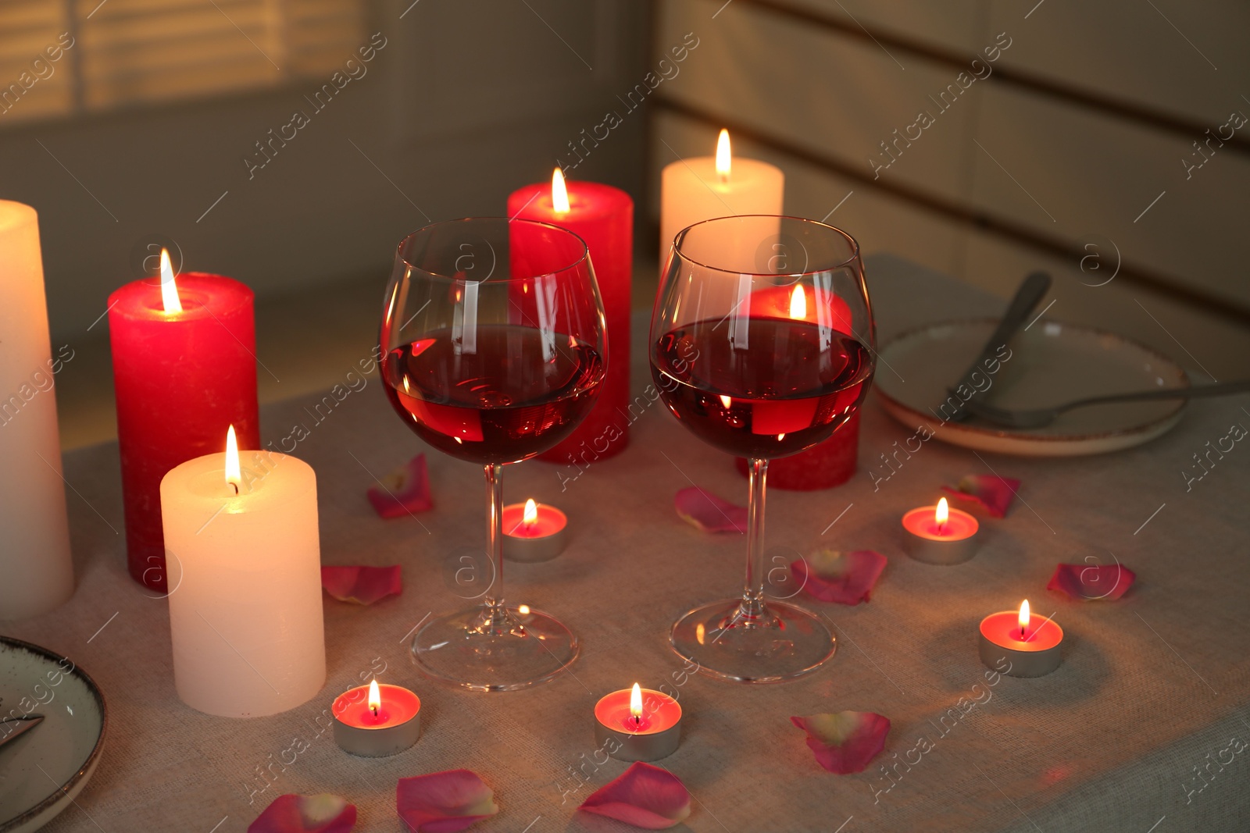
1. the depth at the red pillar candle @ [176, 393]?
96.1 centimetres
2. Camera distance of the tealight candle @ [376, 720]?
88.1 centimetres
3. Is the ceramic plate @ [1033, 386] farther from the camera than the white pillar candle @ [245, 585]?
yes
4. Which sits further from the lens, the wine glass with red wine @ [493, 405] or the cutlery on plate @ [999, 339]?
the cutlery on plate
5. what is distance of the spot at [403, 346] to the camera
89.8 centimetres
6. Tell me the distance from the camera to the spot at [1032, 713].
90.0 centimetres
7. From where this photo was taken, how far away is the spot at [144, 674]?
92.0 centimetres
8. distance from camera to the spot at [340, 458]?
111.8 centimetres
